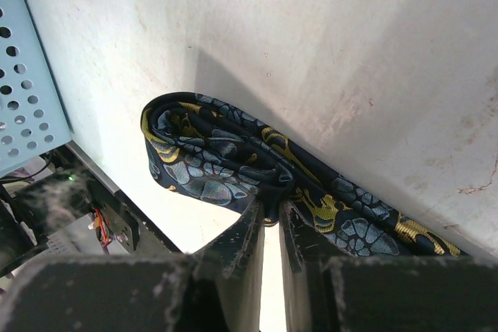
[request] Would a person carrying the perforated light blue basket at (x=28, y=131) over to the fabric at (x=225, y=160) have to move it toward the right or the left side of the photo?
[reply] right
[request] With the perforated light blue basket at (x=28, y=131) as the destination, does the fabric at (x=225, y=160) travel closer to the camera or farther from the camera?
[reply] farther
